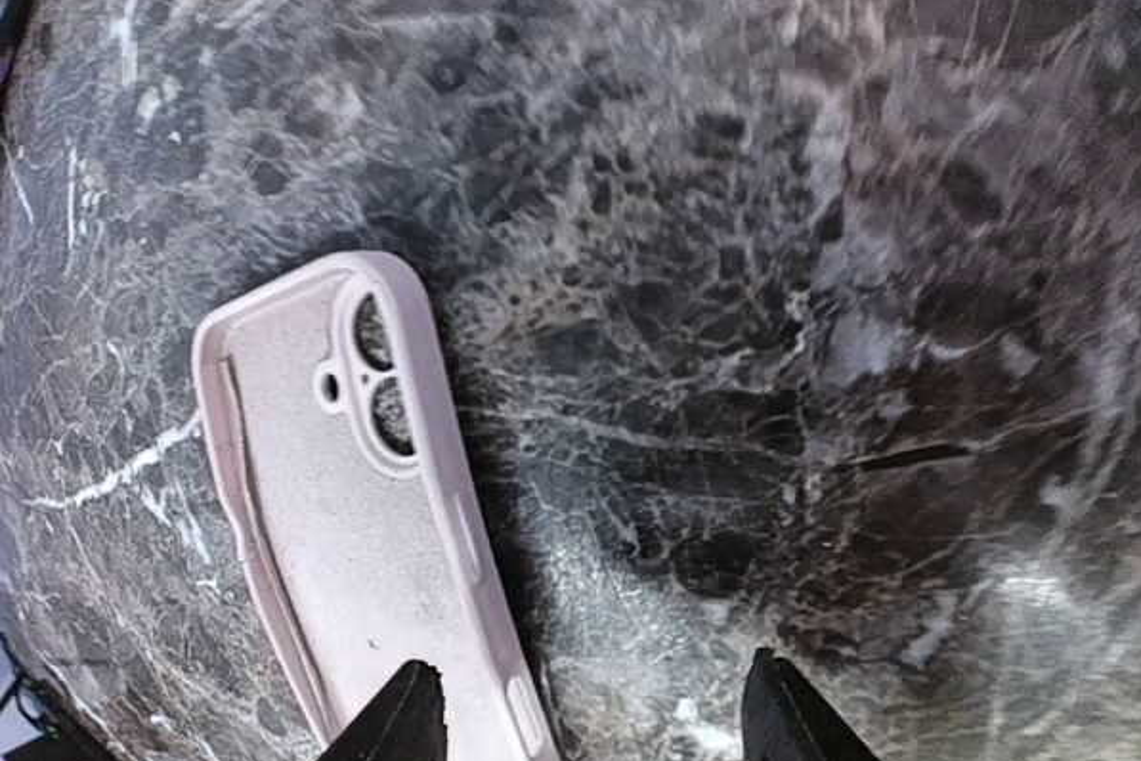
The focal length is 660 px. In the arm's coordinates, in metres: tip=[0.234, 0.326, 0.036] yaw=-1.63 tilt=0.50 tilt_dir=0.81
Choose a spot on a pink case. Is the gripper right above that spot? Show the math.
Pink case: pixel (364, 542)
Going straight down, the gripper lands at: (645, 626)
Gap right in the picture ≈ -0.064 m
Gap up in the picture ≈ 0.006 m
Picture right, in the arm's axes = (cos(yaw), sin(yaw)) = (cos(-1.63), sin(-1.63)) = (-0.059, -0.998)
Picture up, in the arm's axes = (-sin(yaw), cos(yaw)) = (0.998, -0.059)
Move = gap right × picture right + gap up × picture up = -0.064 × (-0.059, -0.998) + 0.006 × (0.998, -0.059) = (0.010, 0.064) m
Target = tip + move = (0.234, 0.326) + (0.010, 0.064) = (0.244, 0.390) m
Length of the move = √(0.010² + 0.064²) = 0.065 m
Lined up (within 0.02 m)? 0.065 ≥ 0.02, so no
